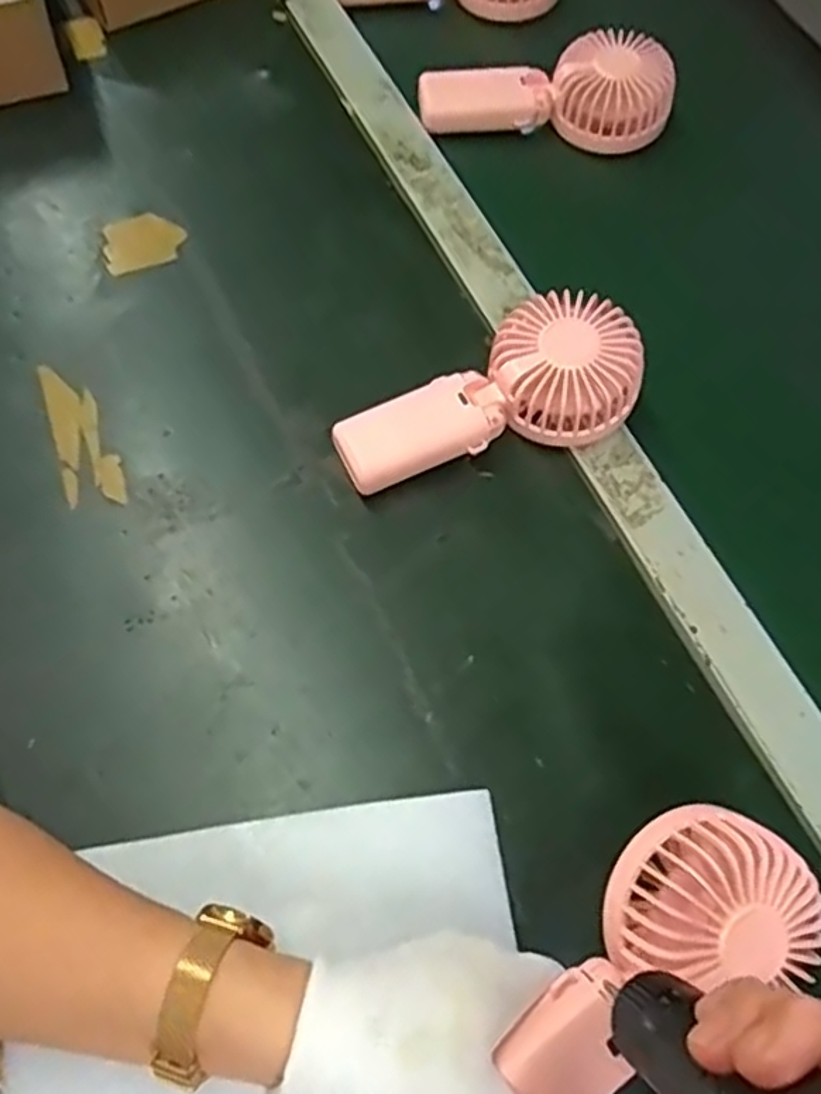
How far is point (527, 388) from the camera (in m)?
0.452
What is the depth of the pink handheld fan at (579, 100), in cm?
60.6
